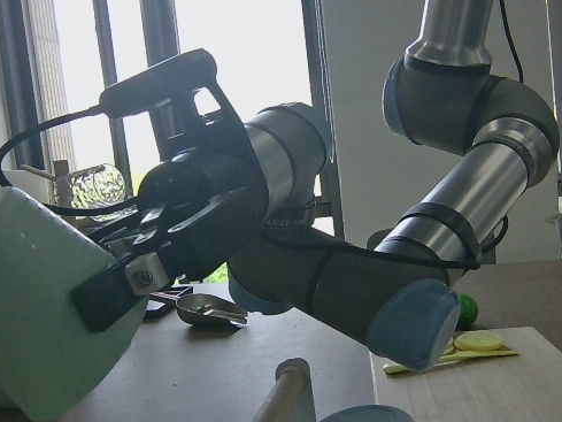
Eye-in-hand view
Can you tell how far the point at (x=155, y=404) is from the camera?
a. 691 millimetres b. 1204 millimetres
a. 691 millimetres

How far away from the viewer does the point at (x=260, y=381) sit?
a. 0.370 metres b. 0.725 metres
b. 0.725 metres

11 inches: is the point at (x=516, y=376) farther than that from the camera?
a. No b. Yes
b. Yes

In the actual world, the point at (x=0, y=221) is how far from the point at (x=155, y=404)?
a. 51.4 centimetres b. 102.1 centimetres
a. 51.4 centimetres

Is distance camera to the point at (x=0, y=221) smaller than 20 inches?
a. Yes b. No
a. Yes

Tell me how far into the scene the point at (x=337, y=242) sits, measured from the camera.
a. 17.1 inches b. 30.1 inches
a. 17.1 inches

